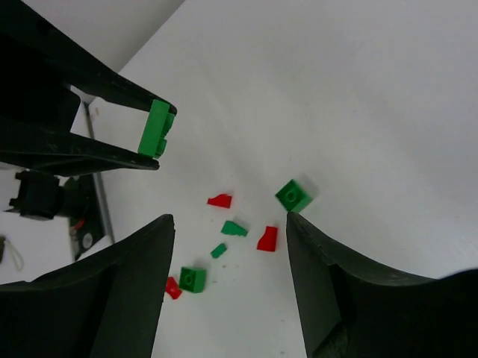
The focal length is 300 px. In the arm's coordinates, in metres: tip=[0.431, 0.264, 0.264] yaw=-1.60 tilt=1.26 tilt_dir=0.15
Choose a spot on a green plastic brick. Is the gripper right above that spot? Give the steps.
Green plastic brick: pixel (193, 277)
Spot straight below the gripper: (332, 255)
Error right in the picture: about -0.194 m
Error up in the picture: about -0.022 m
Picture right, in the arm's axes = (cos(yaw), sin(yaw)) = (cos(-1.60), sin(-1.60)) = (-0.029, -1.000)
Picture up, in the arm's axes = (-sin(yaw), cos(yaw)) = (1.000, -0.029)
Move = error right * picture right + error up * picture up = -0.194 * (-0.029, -1.000) + (-0.022) * (1.000, -0.029) = (-0.016, 0.195) m
Target = tip + move = (0.431, 0.264) + (-0.016, 0.195) = (0.415, 0.459) m
Distance to move = sqrt((-0.016)^2 + 0.195^2) = 0.196 m
Lined up (within 0.02 m)? 0.196 >= 0.02, so no
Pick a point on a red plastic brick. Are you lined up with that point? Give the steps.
Red plastic brick: pixel (267, 242)
Spot straight below the gripper: (332, 255)
Error right in the picture: about -0.077 m
Error up in the picture: about 0.019 m
Picture right, in the arm's axes = (cos(yaw), sin(yaw)) = (cos(-1.60), sin(-1.60)) = (-0.029, -1.000)
Picture up, in the arm's axes = (-sin(yaw), cos(yaw)) = (1.000, -0.029)
Move = error right * picture right + error up * picture up = -0.077 * (-0.029, -1.000) + 0.019 * (1.000, -0.029) = (0.021, 0.076) m
Target = tip + move = (0.431, 0.264) + (0.021, 0.076) = (0.452, 0.340) m
Distance to move = sqrt(0.021^2 + 0.076^2) = 0.079 m
Lined up (within 0.02 m)? 0.079 >= 0.02, so no
